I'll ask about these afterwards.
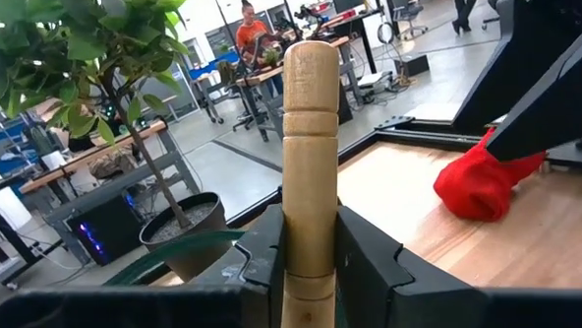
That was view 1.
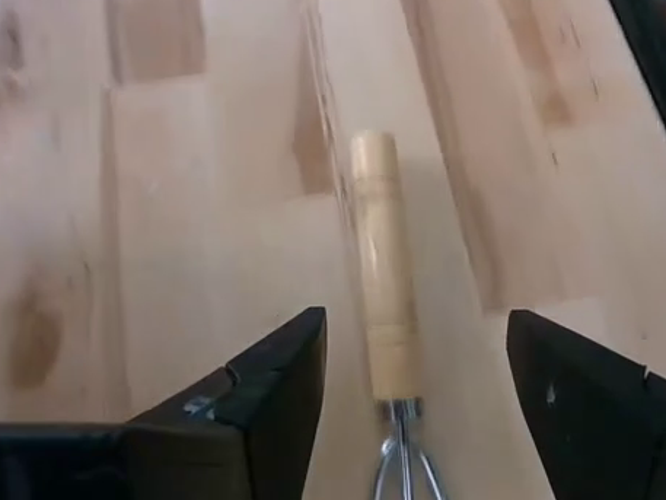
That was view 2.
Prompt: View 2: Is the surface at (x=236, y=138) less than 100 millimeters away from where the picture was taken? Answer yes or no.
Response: No

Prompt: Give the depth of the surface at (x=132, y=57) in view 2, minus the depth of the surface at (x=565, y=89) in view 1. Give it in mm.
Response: 100 millimeters

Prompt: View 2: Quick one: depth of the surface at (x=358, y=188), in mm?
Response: Roughly 183 millimeters

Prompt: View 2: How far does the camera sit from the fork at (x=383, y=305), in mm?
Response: Roughly 170 millimeters

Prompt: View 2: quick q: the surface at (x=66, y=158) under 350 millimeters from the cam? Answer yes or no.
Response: Yes

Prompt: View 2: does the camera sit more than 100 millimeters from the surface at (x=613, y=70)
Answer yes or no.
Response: Yes

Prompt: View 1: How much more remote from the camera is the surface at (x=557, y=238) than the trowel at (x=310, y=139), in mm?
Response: Roughly 213 millimeters

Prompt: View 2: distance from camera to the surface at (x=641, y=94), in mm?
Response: Roughly 208 millimeters

